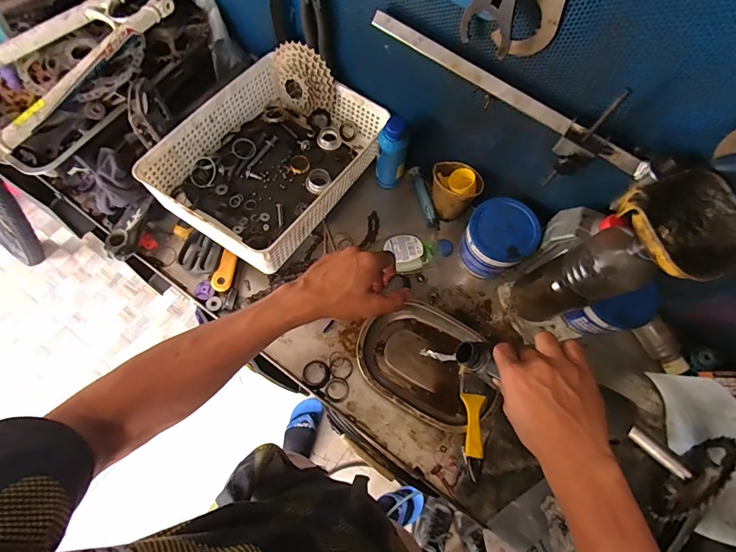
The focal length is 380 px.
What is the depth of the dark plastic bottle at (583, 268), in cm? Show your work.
Edge pixels: (510, 309), (650, 259)
Actual span ≈ 20.0 cm
Span in pixels = √((650 - 510)² + (309 - 259)²) = 149 px
Distance = focal length · actual span / span in pixels = 380 · 20.0 / 149 = 51.0 cm
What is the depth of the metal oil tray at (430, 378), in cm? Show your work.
Edge pixels: (363, 325), (500, 405)
Actual span ≈ 24.2 cm
Span in pixels = √((500 - 363)² + (405 - 325)²) = 159 px
Distance = focal length · actual span / span in pixels = 380 · 24.2 / 159 = 57.8 cm
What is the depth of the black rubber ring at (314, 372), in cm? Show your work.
Edge pixels: (302, 374), (331, 374)
Actual span ≈ 4.4 cm
Span in pixels = 331 - 302 = 29 px
Distance = focal length · actual span / span in pixels = 380 · 4.4 / 29 = 57.7 cm
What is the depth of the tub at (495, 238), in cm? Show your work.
Edge pixels: (461, 238), (542, 237)
Actual span ≈ 13.1 cm
Span in pixels = √((542 - 461)² + (238 - 237)²) = 81 px
Distance = focal length · actual span / span in pixels = 380 · 13.1 / 81 = 61.5 cm
